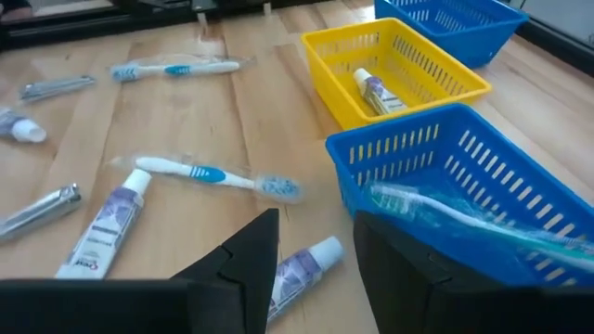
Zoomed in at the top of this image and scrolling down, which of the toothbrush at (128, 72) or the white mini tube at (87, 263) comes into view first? the toothbrush
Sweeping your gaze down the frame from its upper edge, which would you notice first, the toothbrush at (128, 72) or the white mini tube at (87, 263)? the toothbrush
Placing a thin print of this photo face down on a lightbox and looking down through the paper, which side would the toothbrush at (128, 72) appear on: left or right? right
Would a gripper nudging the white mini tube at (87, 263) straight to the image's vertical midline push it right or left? right
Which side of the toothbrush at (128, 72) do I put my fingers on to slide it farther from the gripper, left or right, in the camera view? right
